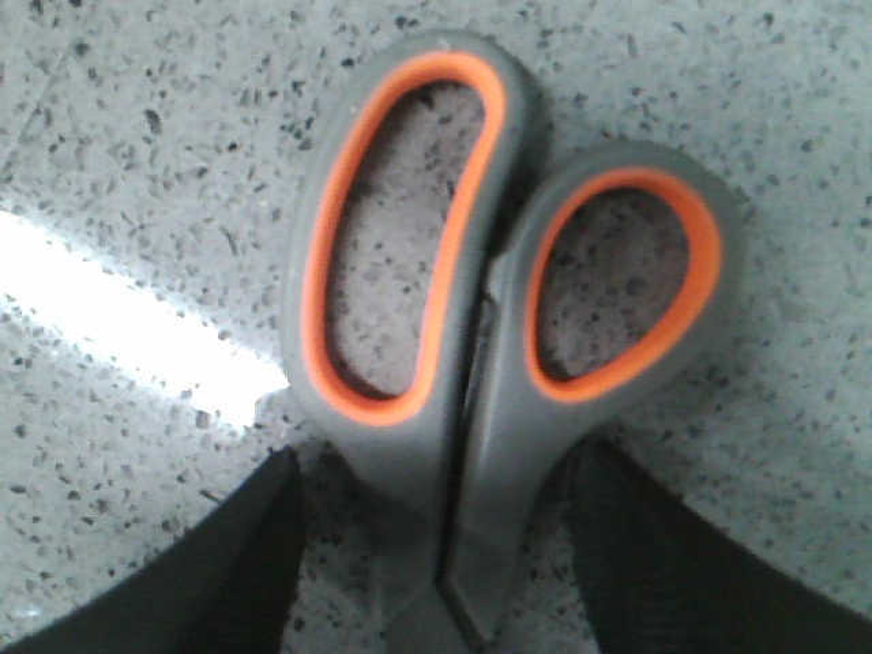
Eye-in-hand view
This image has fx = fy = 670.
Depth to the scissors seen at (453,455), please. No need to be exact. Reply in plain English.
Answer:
The scissors seen at (453,455) appears at a camera distance of 5 inches.
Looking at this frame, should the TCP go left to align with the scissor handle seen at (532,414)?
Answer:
no
